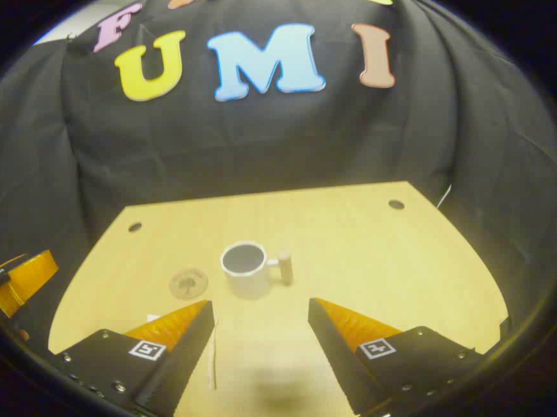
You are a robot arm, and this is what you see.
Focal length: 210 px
Q: Tell me the distance between the camera and the desktop seen at (x=366, y=260). (Unit: inches)
A: Approximately 16.1 in
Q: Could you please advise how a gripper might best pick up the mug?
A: Grasp it gently by the handle, keeping it upright.
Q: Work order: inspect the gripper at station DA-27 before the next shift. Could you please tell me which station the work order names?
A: Station DA-27
Q: How far into the scene is the point seen at (x=212, y=352), counting from the camera? (Unit: inches)
A: Approximately 9.6 in
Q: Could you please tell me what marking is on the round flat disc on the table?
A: It has a dark, tree-like design in its centre.
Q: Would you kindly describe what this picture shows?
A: A wide-angle view shows two gripper fingers over a light wooden table with a white mug and a round disc on it, in front of a dark curtain decorated with colourful letters.
